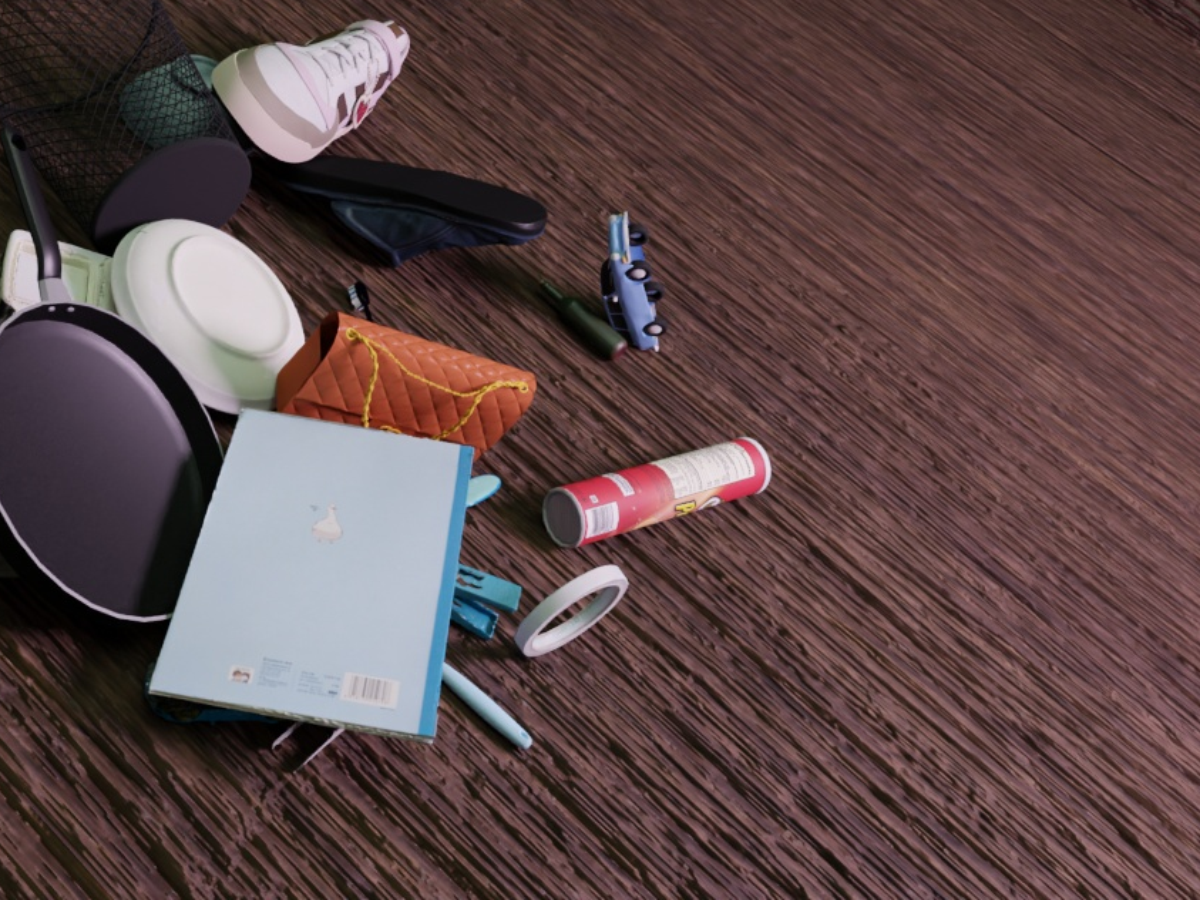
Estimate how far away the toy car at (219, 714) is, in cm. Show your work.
Edge pixels: (147, 670), (281, 721)
Actual size: about 9.4 cm
Apparent size = sqrt((281 - 147)^2 + (721 - 670)^2) = 143 px
Focal length: about 1310 px
Depth = focal length * actual size / apparent size = 1310 * 9.4 / 143 = 86.1 cm
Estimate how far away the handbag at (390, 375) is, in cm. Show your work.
Edge pixels: (290, 359), (525, 413)
Actual size: about 18.6 cm
Apparent size = sqrt((525 - 290)^2 + (413 - 359)^2) = 241 px
Depth = focal length * actual size / apparent size = 1310 * 18.6 / 241 = 101.1 cm
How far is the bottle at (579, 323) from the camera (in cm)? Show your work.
Edge pixels: (540, 281), (620, 356)
Actual size: about 10.3 cm
Apparent size = sqrt((620 - 540)^2 + (356 - 281)^2) = 110 px
Depth = focal length * actual size / apparent size = 1310 * 10.3 / 110 = 122.7 cm
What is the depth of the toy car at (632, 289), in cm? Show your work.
Edge pixels: (627, 213), (630, 346)
Actual size: about 12.4 cm
Apparent size = sqrt((630 - 627)^2 + (346 - 213)^2) = 133 px
Depth = focal length * actual size / apparent size = 1310 * 12.4 / 133 = 122.1 cm
